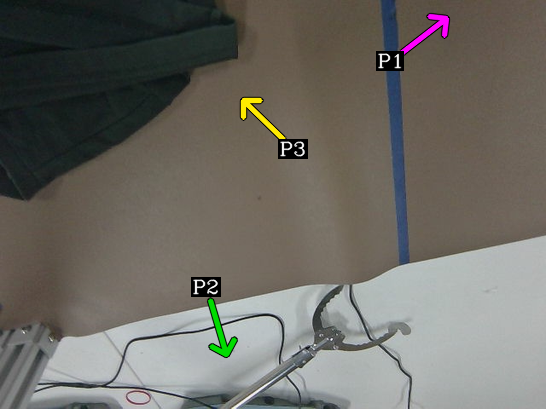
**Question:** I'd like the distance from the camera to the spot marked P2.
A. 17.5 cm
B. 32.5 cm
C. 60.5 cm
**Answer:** C

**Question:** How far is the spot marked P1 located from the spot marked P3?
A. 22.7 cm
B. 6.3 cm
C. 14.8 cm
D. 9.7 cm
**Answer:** C

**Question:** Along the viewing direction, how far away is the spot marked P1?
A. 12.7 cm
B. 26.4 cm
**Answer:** B

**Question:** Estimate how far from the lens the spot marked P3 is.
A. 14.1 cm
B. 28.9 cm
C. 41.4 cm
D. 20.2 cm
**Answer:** B

